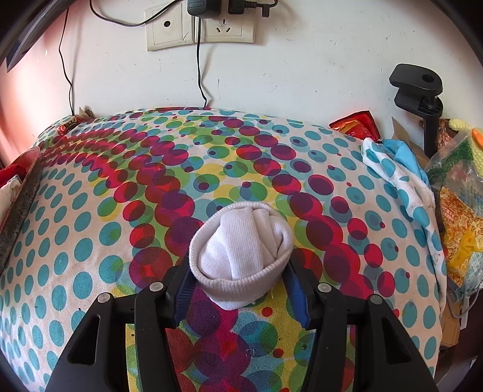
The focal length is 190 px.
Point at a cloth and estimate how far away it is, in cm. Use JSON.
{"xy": [240, 252], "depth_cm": 8.3}
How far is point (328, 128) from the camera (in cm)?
26.1
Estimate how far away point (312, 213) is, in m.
0.152
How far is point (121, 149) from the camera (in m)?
0.205
